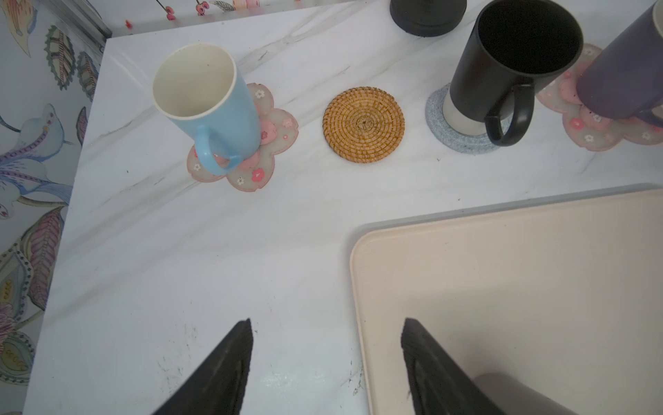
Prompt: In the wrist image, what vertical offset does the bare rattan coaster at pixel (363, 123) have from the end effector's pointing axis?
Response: up by 3.5 cm

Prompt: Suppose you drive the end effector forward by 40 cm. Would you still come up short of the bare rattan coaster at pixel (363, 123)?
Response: no

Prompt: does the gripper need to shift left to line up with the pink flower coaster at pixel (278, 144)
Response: yes

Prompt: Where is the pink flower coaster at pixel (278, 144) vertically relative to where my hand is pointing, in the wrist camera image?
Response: up by 1.2 cm

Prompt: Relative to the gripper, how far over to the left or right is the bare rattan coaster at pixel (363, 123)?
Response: right by 5.1 cm

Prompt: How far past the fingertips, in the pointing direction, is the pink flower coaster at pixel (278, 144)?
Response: about 25.2 cm

